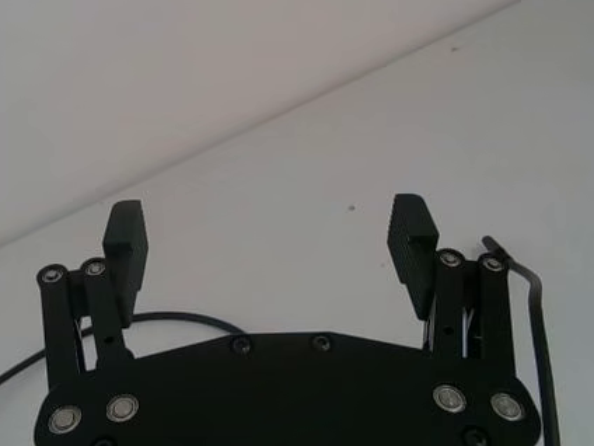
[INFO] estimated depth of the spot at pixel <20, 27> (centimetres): 39.4
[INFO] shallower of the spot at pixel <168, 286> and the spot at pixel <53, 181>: spot at pixel <168, 286>
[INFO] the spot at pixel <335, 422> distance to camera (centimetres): 10.3
